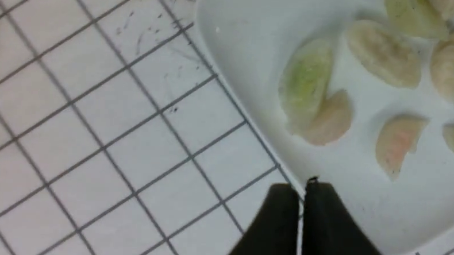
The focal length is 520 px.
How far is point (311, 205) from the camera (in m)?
0.102
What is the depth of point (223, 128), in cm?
36.6
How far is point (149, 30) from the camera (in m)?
0.365
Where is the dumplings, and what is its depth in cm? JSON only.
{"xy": [383, 54], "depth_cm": 34.6}
